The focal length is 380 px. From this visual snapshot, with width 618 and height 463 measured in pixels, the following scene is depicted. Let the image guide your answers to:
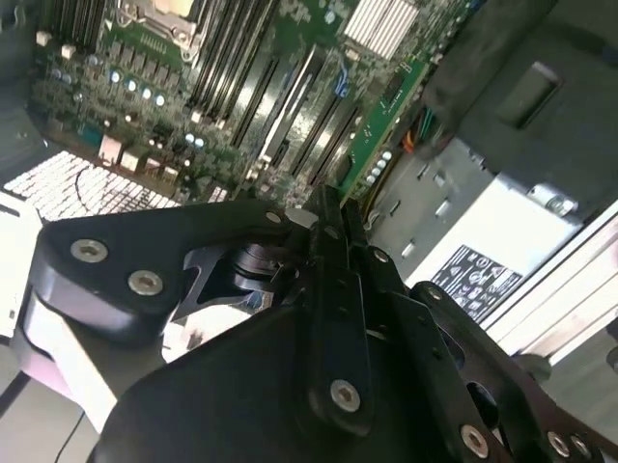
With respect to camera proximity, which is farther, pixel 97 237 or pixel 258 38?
pixel 258 38

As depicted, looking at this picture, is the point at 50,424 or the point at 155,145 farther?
the point at 50,424

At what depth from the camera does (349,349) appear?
0.246 ft

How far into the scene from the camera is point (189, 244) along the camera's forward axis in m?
0.089

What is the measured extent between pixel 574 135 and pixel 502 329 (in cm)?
36.3

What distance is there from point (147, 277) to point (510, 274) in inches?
9.36

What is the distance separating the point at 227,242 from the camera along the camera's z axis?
10.0 cm

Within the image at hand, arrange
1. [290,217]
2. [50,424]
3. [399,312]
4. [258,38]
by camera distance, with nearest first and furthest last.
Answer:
[399,312]
[290,217]
[258,38]
[50,424]

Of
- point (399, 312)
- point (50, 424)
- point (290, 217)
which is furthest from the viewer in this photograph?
point (50, 424)

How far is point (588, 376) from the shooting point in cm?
186.9

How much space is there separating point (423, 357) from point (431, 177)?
22.8 cm

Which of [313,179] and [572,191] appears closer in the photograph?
[572,191]

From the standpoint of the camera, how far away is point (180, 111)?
0.349 metres

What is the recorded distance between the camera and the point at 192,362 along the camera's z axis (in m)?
0.066

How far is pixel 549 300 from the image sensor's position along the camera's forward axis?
1.519 ft

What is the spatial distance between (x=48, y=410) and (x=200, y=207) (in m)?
2.055

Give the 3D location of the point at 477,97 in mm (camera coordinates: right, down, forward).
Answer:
(100, -77, 223)

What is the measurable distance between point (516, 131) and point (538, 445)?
0.173 meters

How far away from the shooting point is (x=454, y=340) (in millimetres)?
109

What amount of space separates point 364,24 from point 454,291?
21.3 cm

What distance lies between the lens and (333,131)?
0.352 m

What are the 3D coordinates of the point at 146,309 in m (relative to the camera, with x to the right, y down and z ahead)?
(-0.029, 0.015, 0.069)

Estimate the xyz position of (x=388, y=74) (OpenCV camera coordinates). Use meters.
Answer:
(0.069, -0.131, 0.325)
